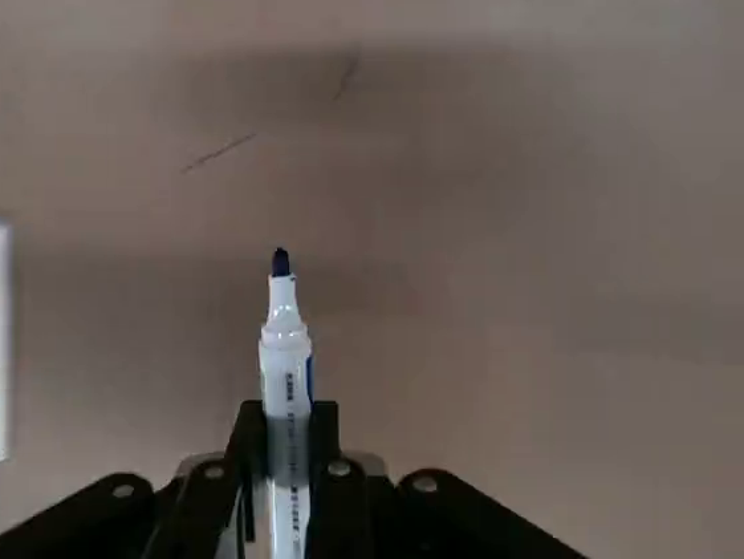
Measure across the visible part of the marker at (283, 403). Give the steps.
Physical size ~ 1.3 cm
Opposite edges: (263, 404), (310, 403)
Size in the image = sqrt((310 - 263)**2 + (404 - 403)**2) = 47 px
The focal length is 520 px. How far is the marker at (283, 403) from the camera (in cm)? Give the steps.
Depth = focal length * physical size / size in the image = 520 * 1.3 / 47 = 14.4 cm
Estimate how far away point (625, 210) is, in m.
0.212
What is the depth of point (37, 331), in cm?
33.4
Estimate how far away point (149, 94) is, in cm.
25.2
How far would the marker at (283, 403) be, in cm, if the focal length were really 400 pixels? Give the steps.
Depth = focal length * physical size / size in the image = 400 * 1.3 / 47 = 11.1 cm
